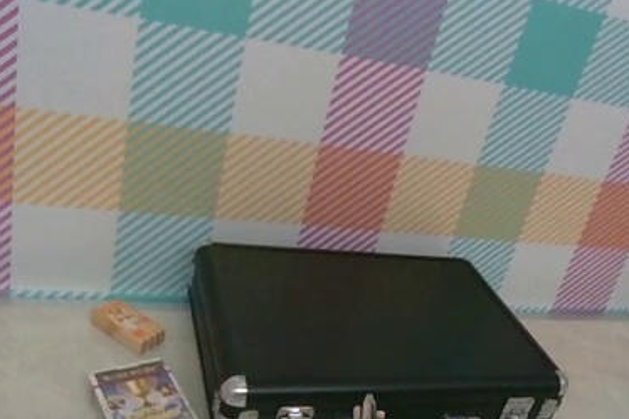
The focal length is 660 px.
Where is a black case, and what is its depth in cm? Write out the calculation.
Location: (367, 325)
Opposite edges: (196, 348), (526, 328)
Size in the image = √((526 − 196)² + (348 − 328)²) = 331 px
Physical size ≈ 29.8 cm
Distance = focal length × physical size ÷ size in the image = 660 × 29.8 ÷ 331 = 59.4 cm
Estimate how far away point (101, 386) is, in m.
0.486
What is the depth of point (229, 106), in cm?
58.7
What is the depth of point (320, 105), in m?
0.613
